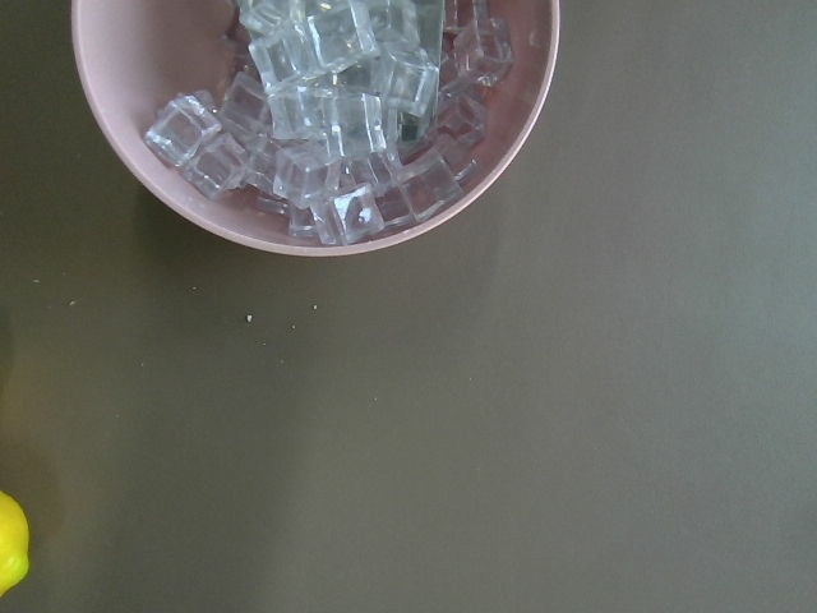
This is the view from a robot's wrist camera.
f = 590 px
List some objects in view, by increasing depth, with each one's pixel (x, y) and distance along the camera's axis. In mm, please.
clear ice cube: [341, 36]; 244 mm
clear ice cube: [406, 81]; 248 mm
clear ice cube: [355, 129]; 249 mm
clear ice cube: [282, 58]; 250 mm
clear ice cube: [298, 111]; 253 mm
clear ice cube: [305, 174]; 253 mm
clear ice cube: [428, 183]; 258 mm
clear ice cube: [183, 125]; 266 mm
clear ice cube: [458, 156]; 266 mm
pink bowl: [133, 56]; 269 mm
clear ice cube: [263, 151]; 275 mm
clear ice cube: [218, 166]; 276 mm
clear ice cube: [301, 220]; 278 mm
clear ice cube: [244, 113]; 281 mm
clear ice cube: [483, 51]; 282 mm
clear ice cube: [462, 116]; 286 mm
yellow lemon: [14, 535]; 288 mm

